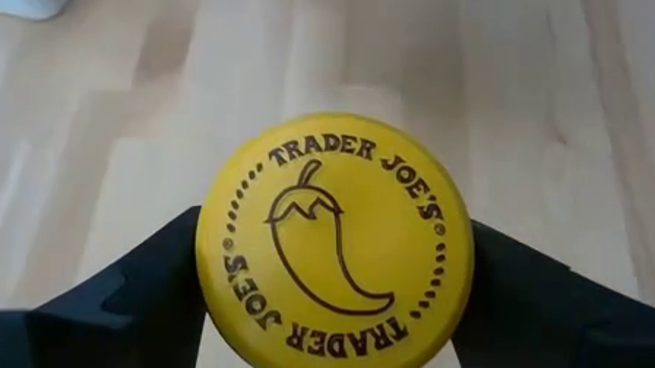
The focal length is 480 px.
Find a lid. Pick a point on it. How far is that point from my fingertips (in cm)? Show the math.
Where the fingertips would meet: pixel (308, 230), depth ≈ 11.0 cm
Lid: pixel (334, 240), depth ≈ 7.8 cm
Ahead = object depth − fingertip depth = 7.8 − 11.0 = -3.2 cm
Right of the fingertips ≈ 0.1 cm
Down from the fingertips ≈ -0.4 cm
Distance = √(ahead² + right² + down²) = √((-3.2)² + 0.1² + (-0.4)²) = 3.2 cm
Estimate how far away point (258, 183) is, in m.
0.082
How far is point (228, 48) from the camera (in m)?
0.425
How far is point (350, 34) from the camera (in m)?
0.409
